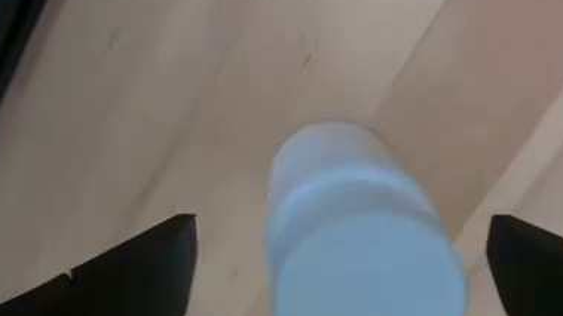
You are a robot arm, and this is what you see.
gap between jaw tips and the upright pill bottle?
That's about 27 mm.
